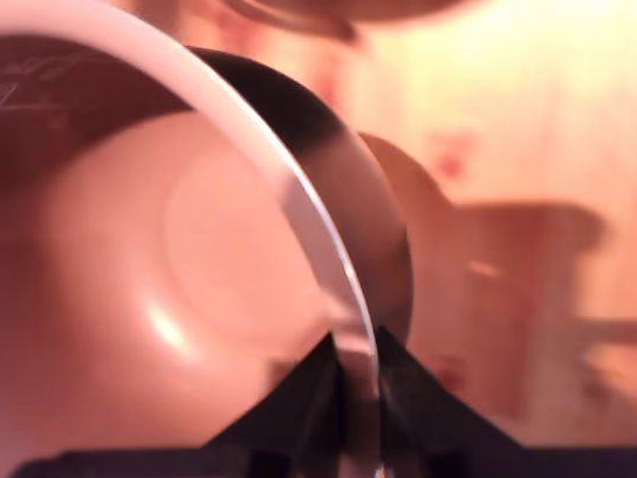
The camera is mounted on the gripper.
Looking at this photo, what's the depth of the spot at (612,394), in inches? A rough figure will do. Tell me briefly. 14 in.
What is the depth value of the spot at (554,418), in inches? A rough figure will do. Tell me briefly. About 15 in from the camera.
Distance of the spot at (616,196) from the lens, in inches? A rough figure will do. Tell me briefly. 12 in or so.
I want to know how far the spot at (570,374) is from the camera. Use inches. A rough figure will do. Tell me briefly. Its depth is about 14 in.
Quick one: depth of the spot at (623,337), in inches? A rough figure will do. Tell me briefly. It's 13 in away.
Checking: how far is the spot at (531,125) from my camera right now, in inches? A rough figure will do. Tell me briefly. The spot at (531,125) sits about 13 in away.
Estimate the distance between the camera and the spot at (627,443). Use inches. A rough figure will do. Tell me briefly. 14 in.
